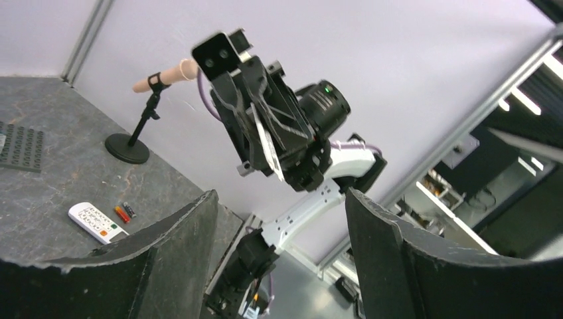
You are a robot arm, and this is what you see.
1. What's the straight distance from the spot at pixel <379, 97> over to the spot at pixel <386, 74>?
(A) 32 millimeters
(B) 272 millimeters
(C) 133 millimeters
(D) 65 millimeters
(D) 65 millimeters
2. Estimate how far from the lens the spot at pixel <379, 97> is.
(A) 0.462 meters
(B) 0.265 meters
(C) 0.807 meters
(C) 0.807 meters
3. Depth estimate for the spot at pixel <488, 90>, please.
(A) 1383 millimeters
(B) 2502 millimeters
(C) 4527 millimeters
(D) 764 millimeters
(D) 764 millimeters
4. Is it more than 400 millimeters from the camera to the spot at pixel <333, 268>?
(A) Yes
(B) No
(A) Yes
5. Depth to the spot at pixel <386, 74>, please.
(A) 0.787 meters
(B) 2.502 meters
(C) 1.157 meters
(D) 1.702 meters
(A) 0.787 meters
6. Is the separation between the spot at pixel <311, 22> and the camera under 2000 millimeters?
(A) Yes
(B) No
(A) Yes
